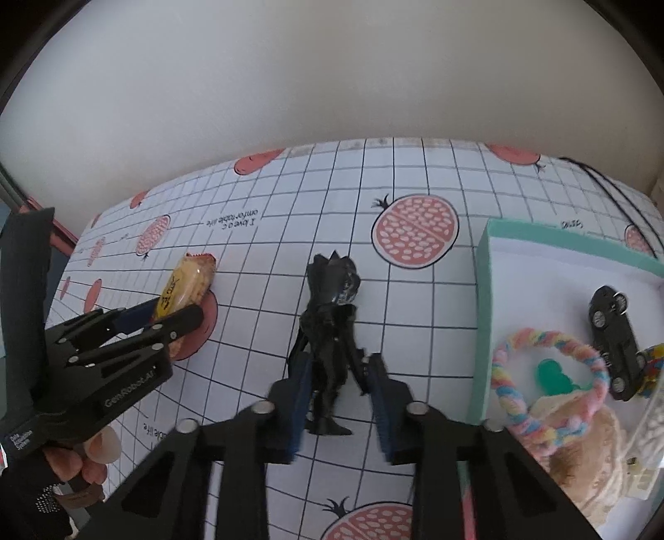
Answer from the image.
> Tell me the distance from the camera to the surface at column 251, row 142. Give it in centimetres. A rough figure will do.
34 cm
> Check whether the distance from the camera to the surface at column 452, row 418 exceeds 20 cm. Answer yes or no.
no
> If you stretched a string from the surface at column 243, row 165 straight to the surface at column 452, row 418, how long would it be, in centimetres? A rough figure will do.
33 cm
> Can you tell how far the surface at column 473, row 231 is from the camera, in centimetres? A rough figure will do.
16 cm
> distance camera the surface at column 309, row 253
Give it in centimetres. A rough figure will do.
19 cm
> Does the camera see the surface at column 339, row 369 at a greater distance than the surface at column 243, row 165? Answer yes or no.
no
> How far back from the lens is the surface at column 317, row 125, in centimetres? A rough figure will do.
30 cm
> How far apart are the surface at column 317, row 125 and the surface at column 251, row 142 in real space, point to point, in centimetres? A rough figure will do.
12 cm
